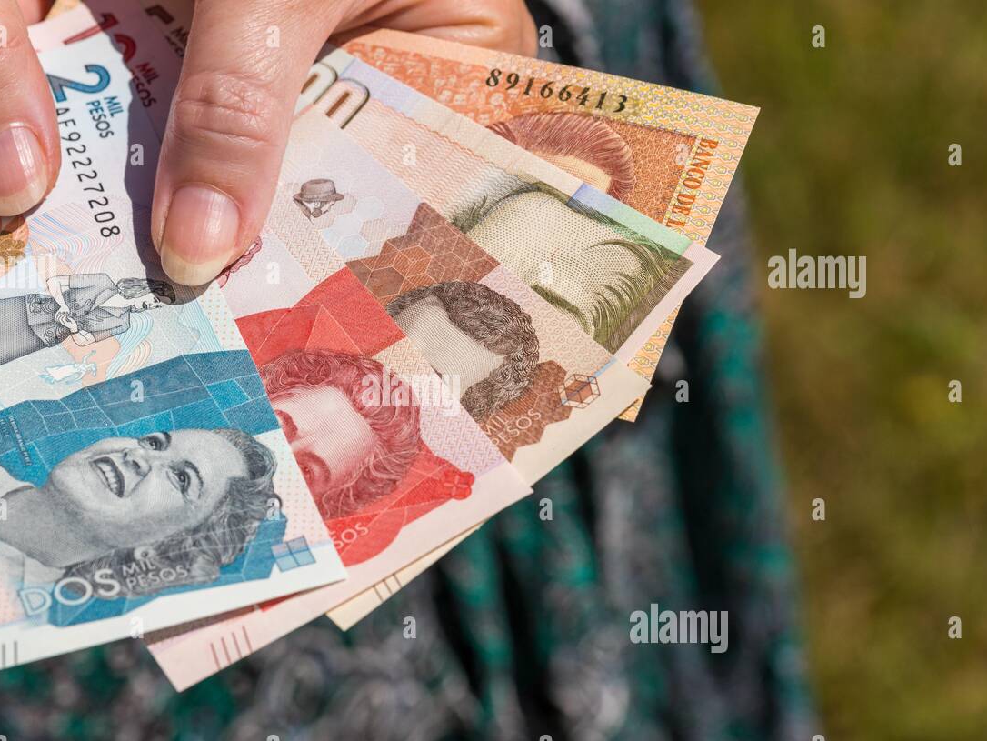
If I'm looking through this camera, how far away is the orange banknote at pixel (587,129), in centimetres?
22.8 centimetres

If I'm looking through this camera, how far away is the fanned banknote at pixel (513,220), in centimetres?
21.9 centimetres

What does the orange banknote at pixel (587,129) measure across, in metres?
0.068 metres

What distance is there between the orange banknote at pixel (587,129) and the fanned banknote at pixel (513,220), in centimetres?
2.3 centimetres

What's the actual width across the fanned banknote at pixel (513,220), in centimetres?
6.8 centimetres

